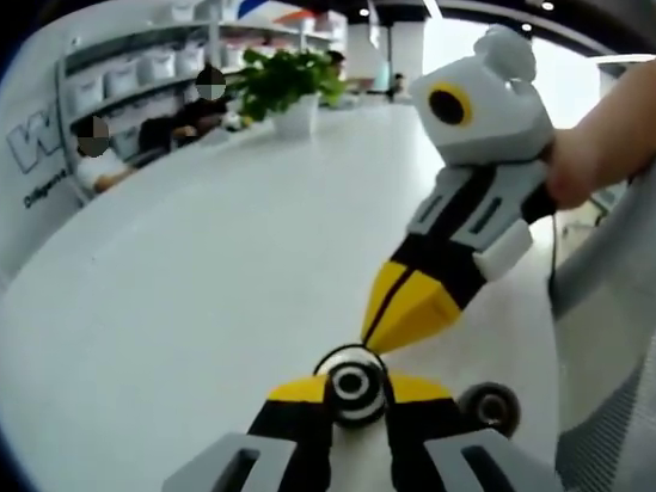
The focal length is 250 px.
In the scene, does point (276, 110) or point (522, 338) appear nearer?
point (522, 338)

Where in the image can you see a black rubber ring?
(329,364)

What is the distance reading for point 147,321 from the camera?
7.48 inches

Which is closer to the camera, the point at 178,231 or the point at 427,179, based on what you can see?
the point at 178,231

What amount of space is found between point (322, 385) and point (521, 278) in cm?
21.4

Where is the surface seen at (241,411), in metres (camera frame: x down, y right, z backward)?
(0.102, -0.057, -0.128)

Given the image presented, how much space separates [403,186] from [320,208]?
134 mm

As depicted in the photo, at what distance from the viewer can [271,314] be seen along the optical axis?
0.629 feet

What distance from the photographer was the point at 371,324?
0.13 m

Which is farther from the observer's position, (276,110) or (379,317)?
(276,110)

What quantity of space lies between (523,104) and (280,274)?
8.81 inches

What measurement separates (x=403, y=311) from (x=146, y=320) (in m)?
0.23

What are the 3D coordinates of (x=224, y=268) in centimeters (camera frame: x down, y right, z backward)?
(2.1, -10.6, -24.4)

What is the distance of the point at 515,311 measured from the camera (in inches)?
6.47

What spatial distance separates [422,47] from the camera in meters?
3.48

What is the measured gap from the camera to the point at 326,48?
3192 mm

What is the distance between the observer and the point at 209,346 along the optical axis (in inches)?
6.66

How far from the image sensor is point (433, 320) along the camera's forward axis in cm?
11.2
